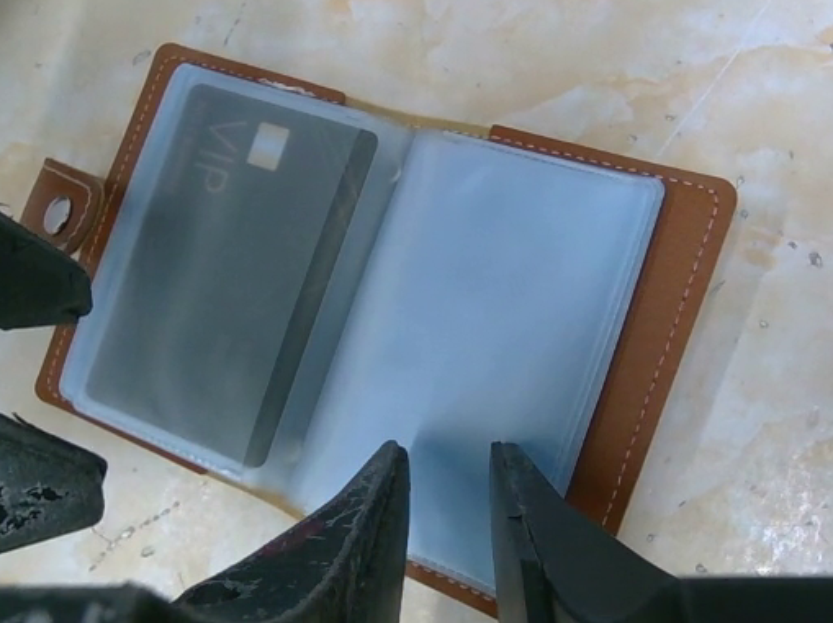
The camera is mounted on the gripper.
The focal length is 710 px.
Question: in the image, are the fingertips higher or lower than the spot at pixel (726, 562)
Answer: higher

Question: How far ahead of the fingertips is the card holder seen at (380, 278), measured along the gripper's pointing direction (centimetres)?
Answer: 4.1 cm

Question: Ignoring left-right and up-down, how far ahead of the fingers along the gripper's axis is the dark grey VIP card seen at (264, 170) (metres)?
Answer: 0.070 m

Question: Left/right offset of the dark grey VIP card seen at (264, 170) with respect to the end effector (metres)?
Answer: left by 0.048 m

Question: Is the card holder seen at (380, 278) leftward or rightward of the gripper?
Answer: left

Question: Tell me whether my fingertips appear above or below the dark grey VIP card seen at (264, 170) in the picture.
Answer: below

